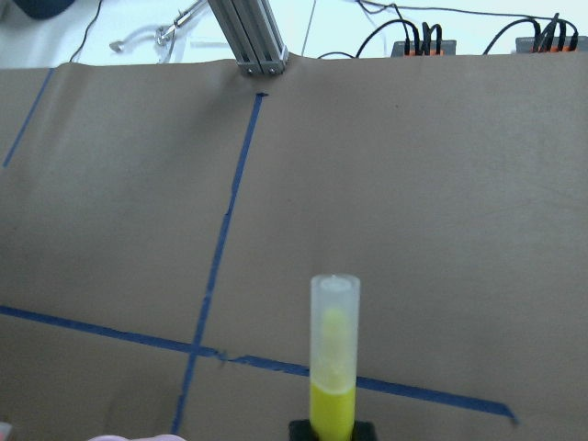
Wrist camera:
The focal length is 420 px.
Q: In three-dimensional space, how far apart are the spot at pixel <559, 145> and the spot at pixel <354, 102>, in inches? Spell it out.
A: nine inches
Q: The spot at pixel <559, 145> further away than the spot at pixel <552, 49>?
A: no
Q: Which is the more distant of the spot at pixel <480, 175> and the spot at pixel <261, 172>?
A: the spot at pixel <261, 172>
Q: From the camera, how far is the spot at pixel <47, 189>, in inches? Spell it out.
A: twenty-four inches
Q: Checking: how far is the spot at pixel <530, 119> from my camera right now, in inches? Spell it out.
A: eighteen inches
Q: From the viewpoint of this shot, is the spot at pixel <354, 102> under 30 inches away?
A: yes
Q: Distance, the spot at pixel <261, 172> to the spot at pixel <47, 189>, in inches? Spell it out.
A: thirteen inches
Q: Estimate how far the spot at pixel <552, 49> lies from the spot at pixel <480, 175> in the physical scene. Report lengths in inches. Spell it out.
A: nine inches
